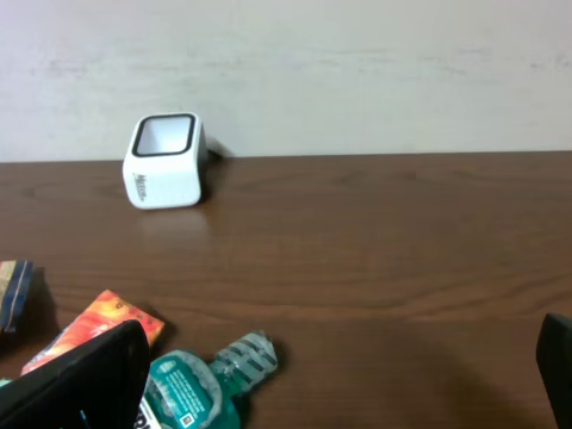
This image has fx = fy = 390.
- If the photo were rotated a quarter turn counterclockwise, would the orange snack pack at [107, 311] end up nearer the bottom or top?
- bottom
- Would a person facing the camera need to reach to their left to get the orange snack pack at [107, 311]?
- no
